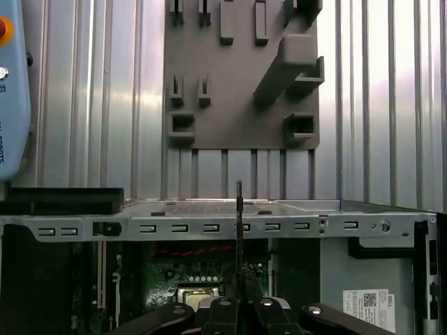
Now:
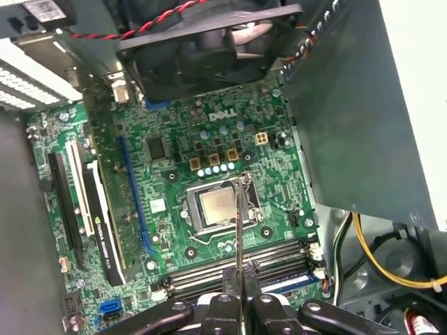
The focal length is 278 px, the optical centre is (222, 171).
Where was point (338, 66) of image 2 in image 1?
[298, 261]
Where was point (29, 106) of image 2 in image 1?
hidden
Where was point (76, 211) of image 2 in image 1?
[93, 287]
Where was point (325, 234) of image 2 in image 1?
out of view
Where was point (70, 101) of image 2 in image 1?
hidden
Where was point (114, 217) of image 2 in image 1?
[123, 320]
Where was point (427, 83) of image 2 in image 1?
hidden
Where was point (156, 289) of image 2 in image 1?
out of view
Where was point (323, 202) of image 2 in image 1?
hidden
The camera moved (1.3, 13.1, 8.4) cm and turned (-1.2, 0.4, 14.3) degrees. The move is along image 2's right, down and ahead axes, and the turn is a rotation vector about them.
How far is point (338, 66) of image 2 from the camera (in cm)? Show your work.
Match in image 1: (298, 261)
Lens distortion: small
Without the rotation = (298, 261) rotated by (1.2, -0.4, -14.3) degrees = (314, 233)
Parallax in y = 233 - 66 = 167 px
Pixels from centre = 233 - 171 = 62 px
Depth = (focal length * move down - pixels from centre * move ahead) / parallax = (278 * 13.1 - 62 * 8.4) / 167 = (3641.8 - 520.8) / 167 = 3121 / 167 = 18.7 cm
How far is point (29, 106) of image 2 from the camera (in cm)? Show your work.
Match in image 1: hidden, so can't triangulate
Depth by eye ≈ 24.1 cm
